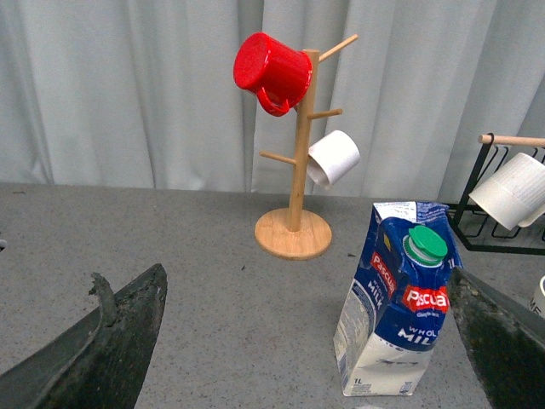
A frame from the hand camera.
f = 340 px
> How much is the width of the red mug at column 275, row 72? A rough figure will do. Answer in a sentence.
The red mug at column 275, row 72 is roughly 9 cm across.
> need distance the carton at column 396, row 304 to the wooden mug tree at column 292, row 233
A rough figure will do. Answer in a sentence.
A straight line from the carton at column 396, row 304 to the wooden mug tree at column 292, row 233 would be 31 cm long.
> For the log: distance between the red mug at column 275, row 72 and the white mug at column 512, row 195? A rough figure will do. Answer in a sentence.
The real-world distance between the red mug at column 275, row 72 and the white mug at column 512, row 195 is approximately 40 cm.
